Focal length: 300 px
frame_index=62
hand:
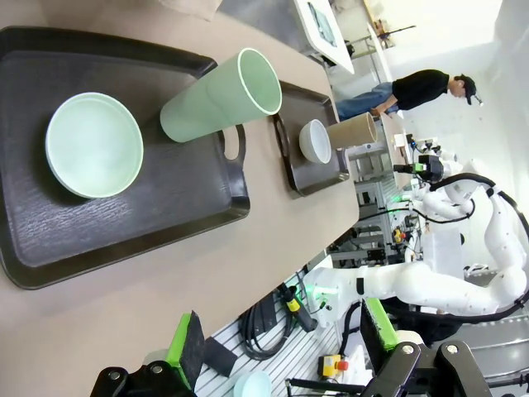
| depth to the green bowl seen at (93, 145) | 32.2 cm |
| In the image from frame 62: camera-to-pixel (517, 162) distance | 347.4 cm |
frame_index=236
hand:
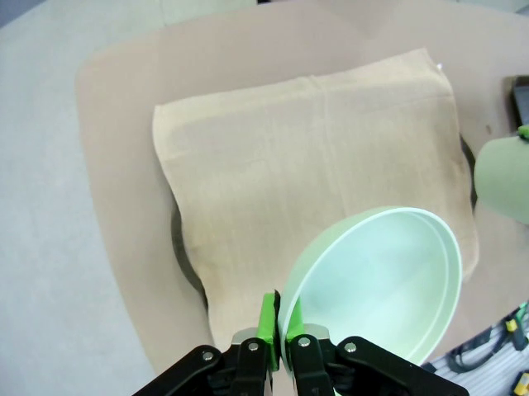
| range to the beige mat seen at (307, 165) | 37.2 cm |
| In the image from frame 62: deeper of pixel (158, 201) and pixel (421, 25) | pixel (421, 25) |
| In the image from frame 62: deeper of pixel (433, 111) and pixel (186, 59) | pixel (433, 111) |
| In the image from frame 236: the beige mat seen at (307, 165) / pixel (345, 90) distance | 11.7 cm |
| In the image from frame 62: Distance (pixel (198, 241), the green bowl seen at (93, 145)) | 24.4 cm |
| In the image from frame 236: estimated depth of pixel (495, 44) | 45.2 cm |
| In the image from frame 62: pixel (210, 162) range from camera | 55.1 cm |
